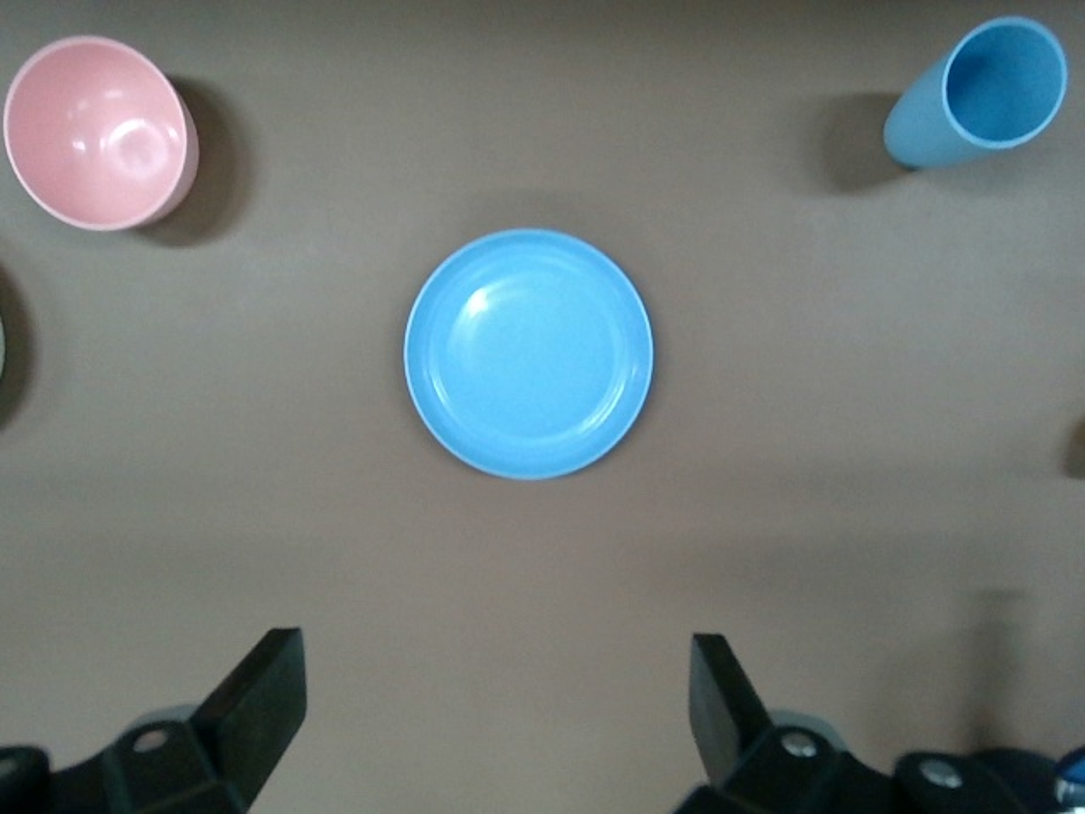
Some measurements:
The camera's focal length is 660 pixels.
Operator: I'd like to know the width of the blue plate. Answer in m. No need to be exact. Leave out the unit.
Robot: 0.20
